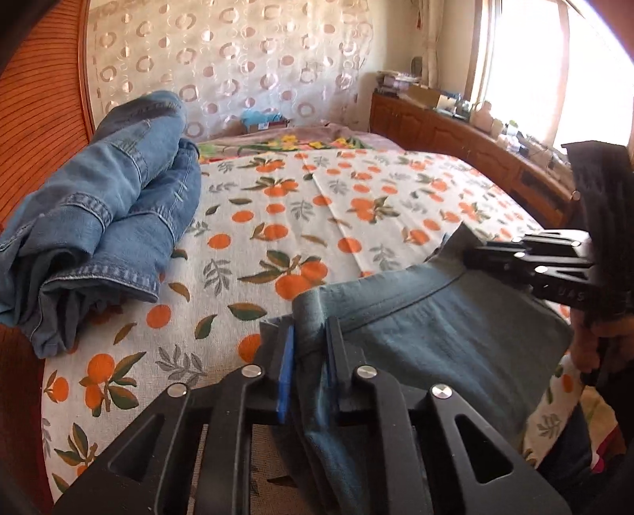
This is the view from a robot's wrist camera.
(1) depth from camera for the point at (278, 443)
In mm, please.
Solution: 100 millimetres.
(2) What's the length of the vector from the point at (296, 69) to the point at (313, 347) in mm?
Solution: 2033 millimetres.
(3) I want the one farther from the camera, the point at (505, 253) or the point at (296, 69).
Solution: The point at (296, 69).
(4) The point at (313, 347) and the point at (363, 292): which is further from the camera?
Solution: The point at (363, 292).
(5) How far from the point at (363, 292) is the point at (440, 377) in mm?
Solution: 76 millimetres.
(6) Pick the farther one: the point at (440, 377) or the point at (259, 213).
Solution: The point at (259, 213).
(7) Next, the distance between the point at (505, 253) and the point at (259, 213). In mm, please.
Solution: 232 millimetres.
